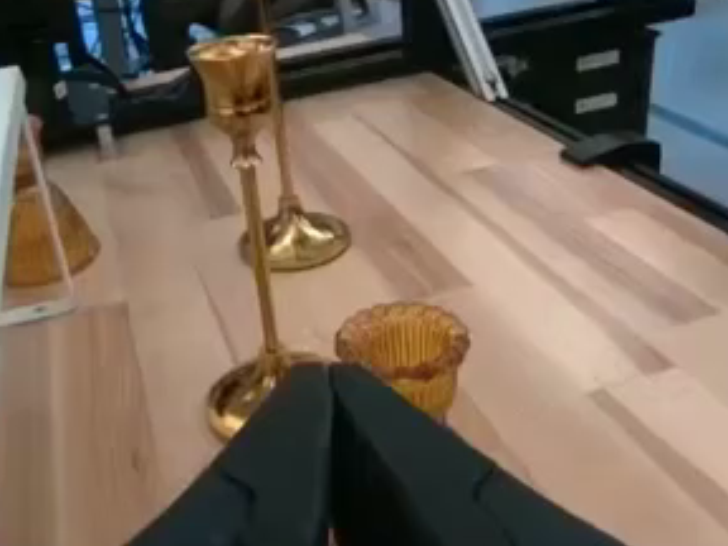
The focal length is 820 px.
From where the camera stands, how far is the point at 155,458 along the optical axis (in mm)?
347

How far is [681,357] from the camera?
1.266 ft

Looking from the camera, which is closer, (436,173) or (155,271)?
(155,271)

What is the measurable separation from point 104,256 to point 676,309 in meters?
0.337

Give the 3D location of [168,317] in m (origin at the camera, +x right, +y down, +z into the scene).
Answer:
(-0.111, 0.025, 0.450)

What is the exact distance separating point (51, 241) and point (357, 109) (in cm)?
35.2

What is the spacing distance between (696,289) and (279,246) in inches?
9.00

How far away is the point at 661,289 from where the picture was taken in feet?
1.432

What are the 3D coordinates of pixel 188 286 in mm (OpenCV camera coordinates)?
(-105, 8, 478)

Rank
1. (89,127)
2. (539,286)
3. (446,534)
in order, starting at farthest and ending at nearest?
(89,127), (539,286), (446,534)

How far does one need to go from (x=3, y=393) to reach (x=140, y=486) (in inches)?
4.51

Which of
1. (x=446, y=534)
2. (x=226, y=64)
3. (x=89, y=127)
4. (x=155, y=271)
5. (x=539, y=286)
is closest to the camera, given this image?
(x=446, y=534)

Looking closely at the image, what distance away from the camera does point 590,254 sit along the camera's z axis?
18.67 inches

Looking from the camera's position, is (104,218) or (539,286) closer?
(539,286)

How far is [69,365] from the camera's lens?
16.37 inches

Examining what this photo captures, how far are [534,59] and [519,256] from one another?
1.424ft

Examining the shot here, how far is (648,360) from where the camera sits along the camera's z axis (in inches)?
15.19

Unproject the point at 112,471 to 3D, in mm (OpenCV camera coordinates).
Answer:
(-108, 85, 341)

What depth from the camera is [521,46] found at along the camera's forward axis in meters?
0.843

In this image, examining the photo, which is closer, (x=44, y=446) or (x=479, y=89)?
(x=44, y=446)

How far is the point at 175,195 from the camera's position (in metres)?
0.604

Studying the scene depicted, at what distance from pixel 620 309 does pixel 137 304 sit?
0.260 meters

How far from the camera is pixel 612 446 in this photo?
0.339 m
